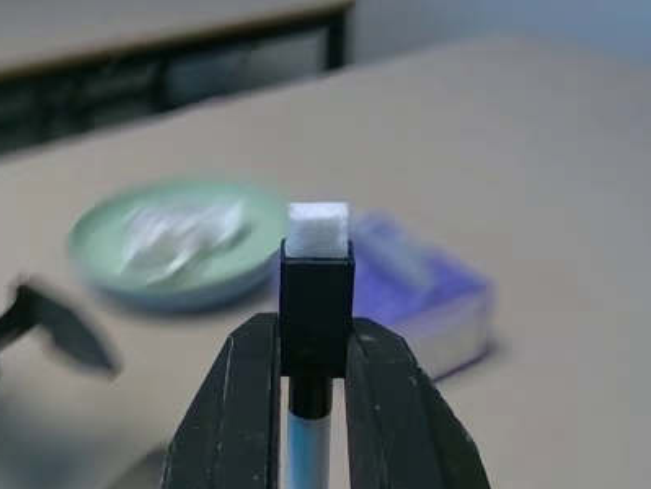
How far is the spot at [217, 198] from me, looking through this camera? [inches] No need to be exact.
24
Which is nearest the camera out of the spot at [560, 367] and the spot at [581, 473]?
spot at [581, 473]
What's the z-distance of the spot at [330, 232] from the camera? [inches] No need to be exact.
5
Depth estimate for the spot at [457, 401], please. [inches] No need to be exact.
17
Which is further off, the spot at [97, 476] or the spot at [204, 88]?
spot at [204, 88]
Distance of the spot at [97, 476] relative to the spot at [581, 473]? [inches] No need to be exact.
11
